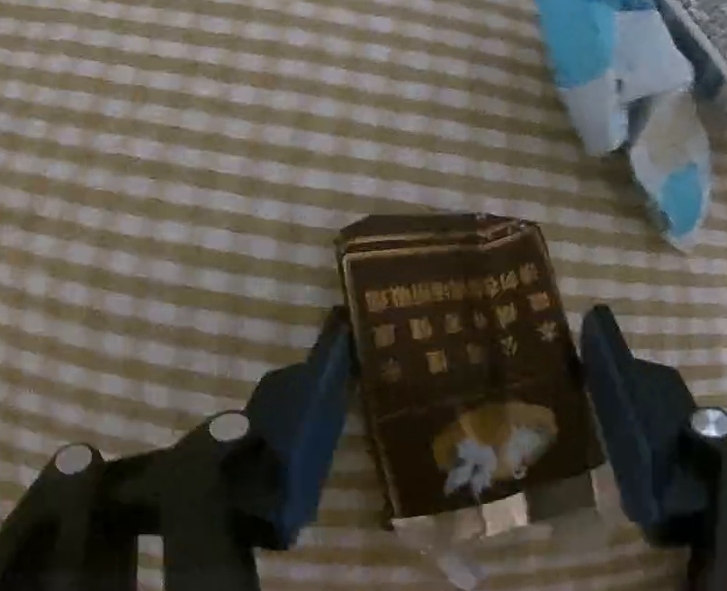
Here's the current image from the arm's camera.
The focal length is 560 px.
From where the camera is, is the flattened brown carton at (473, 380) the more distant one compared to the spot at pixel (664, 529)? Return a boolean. true
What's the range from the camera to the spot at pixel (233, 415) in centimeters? ~9.1 cm
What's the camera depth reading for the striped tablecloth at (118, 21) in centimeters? ~13.6 cm
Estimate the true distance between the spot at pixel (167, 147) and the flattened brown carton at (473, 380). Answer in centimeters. ~9.5 cm
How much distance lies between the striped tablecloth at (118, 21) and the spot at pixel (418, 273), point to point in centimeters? ~11.3 cm
